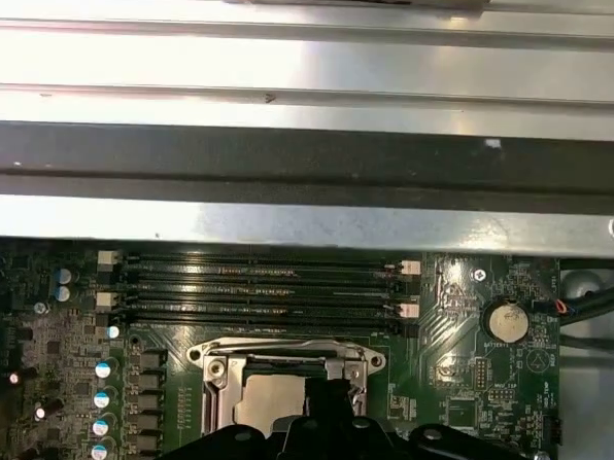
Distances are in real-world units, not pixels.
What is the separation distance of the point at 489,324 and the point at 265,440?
0.14 m

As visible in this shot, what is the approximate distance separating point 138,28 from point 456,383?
232 mm

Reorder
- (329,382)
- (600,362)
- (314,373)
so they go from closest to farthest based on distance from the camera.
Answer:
(329,382) < (314,373) < (600,362)

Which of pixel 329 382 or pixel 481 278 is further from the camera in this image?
pixel 481 278

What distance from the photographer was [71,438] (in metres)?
0.20

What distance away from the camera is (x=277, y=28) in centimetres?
18.7

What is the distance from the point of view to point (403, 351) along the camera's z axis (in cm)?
21.1

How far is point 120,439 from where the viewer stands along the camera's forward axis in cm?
20.6

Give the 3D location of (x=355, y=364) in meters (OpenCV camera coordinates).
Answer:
(0.025, 0.068, 0.205)

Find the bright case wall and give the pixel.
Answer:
[303, 85]

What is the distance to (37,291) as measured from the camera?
0.21 meters

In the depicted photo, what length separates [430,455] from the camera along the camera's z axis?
102 mm

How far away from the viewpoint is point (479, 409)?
21.0cm

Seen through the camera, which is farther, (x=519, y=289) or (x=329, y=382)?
(x=519, y=289)

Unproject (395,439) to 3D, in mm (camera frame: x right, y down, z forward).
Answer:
(23, 56, 107)

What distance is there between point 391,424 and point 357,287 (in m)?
0.07

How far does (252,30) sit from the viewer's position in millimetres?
187
